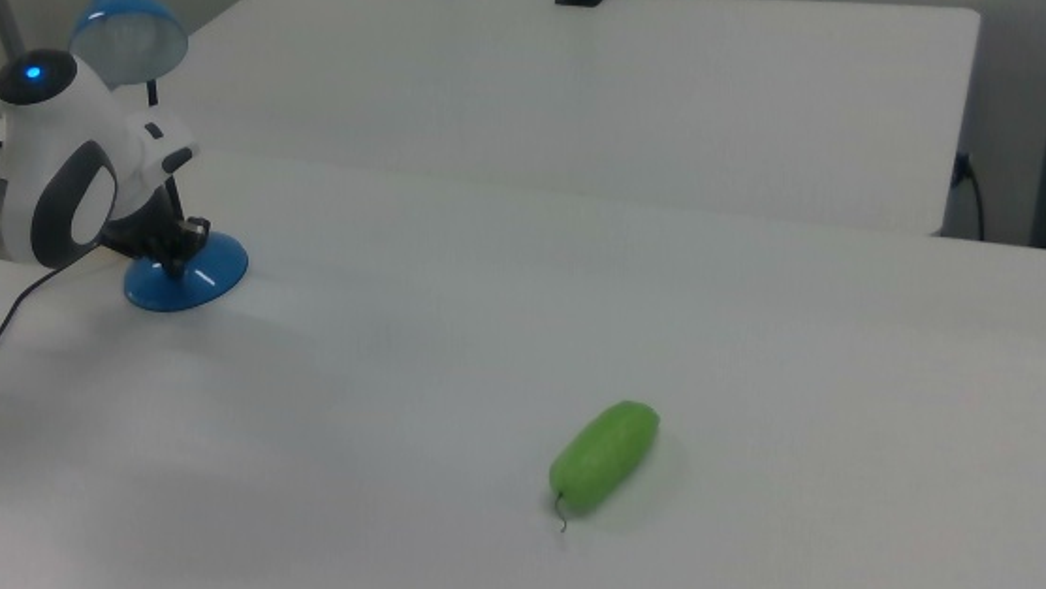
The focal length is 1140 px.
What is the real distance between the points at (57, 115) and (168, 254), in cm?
28.0
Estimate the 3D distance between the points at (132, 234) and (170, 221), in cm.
4.3
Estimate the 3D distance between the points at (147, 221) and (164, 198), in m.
0.031
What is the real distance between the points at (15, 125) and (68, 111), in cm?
4.3
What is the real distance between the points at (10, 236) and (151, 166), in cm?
16.7
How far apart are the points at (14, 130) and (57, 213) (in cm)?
7.7
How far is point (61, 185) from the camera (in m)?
0.945
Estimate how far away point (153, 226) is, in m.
1.126
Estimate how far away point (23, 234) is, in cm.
93.4
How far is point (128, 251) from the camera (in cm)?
120.9
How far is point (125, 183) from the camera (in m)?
1.049
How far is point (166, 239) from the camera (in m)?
1.176
